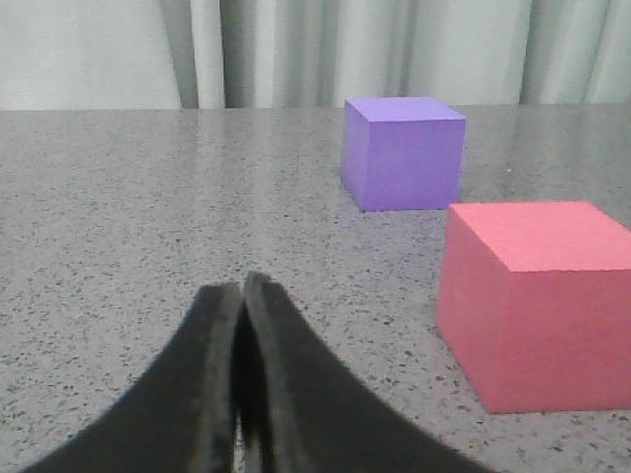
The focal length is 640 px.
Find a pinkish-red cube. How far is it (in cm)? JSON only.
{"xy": [548, 301], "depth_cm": 22.2}
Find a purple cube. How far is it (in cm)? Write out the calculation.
Pixel: (402, 141)
Endpoints: (343, 153), (462, 153)
Size in pixels = 462 - 343 = 119 px
True size ~ 7.8 cm
Distance from the camera = focal length * true size / size in pixels = 640 * 7.8 / 119 = 41.9 cm
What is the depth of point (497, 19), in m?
0.647
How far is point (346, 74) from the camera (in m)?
0.670
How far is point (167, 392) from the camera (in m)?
0.079
